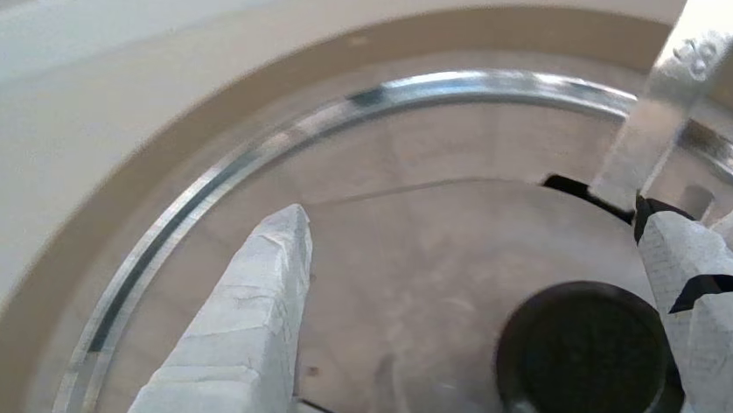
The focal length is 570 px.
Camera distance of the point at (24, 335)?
7 inches
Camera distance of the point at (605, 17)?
8 inches
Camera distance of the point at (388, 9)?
9 inches
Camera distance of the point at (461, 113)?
8 inches
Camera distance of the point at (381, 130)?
8 inches
